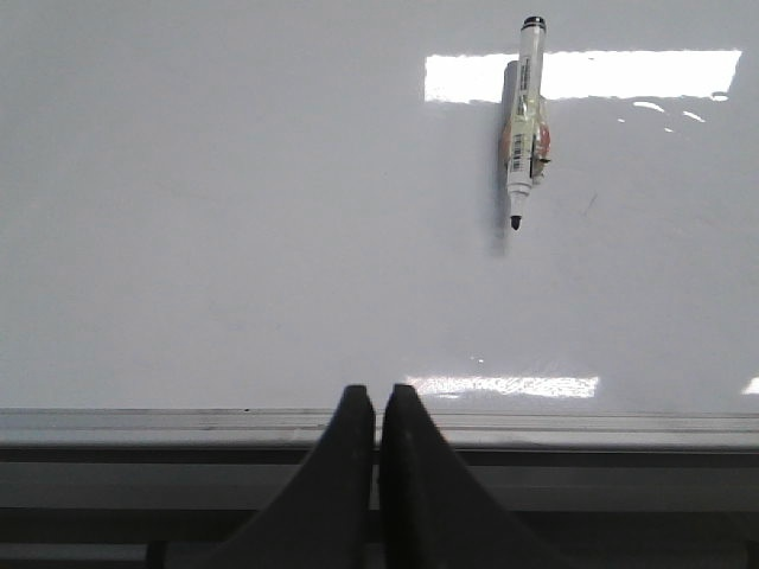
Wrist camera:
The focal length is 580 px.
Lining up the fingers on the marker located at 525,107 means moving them 3.6 inches to the right and 1.4 inches up.
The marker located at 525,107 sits 13.8 inches from the camera.
